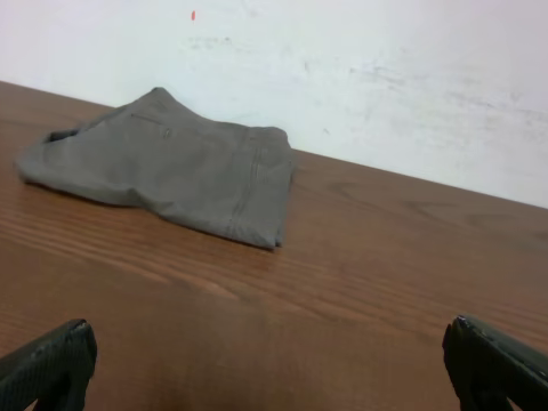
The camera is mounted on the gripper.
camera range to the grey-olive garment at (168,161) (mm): 414
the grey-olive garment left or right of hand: left
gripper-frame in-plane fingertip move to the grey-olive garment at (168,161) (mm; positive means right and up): -114, -65
